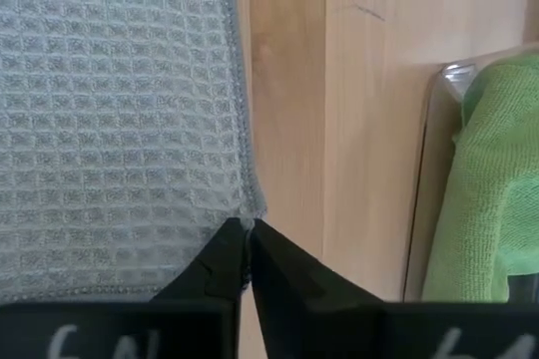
Up or down in image to aim the fingers at the bright green towel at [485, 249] = down
the bright green towel forward offset from the fingertips along the gripper's pointing direction (inches) = 3.1
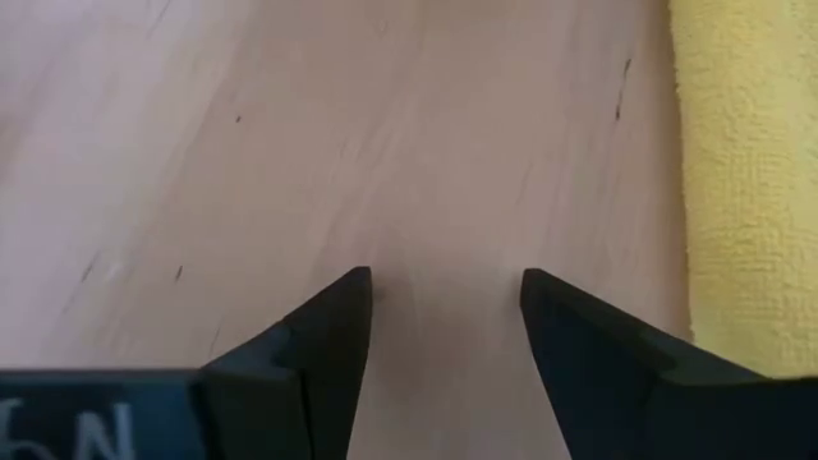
Up or down in image to aim the fingers at the bright yellow towel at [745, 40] = up
the bright yellow towel forward offset from the fingertips along the gripper's pointing direction (inches) = 0.8
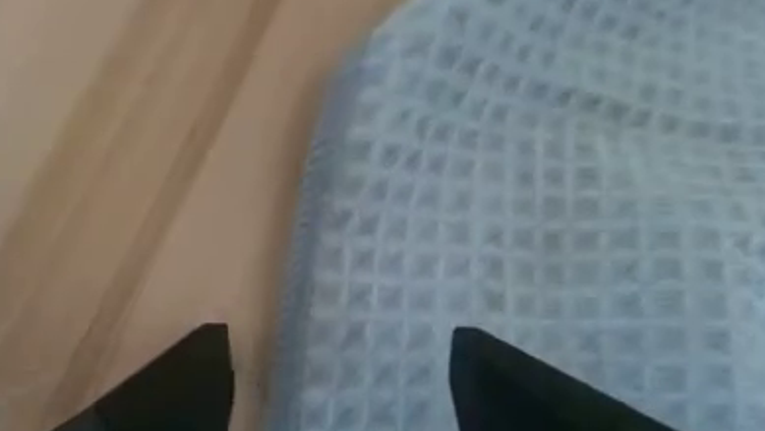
Up or down in image to aim the fingers at the grey-beige waffle-weave microfiber towel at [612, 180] = up
the grey-beige waffle-weave microfiber towel forward offset from the fingertips along the gripper's pointing direction (inches) = 1.4
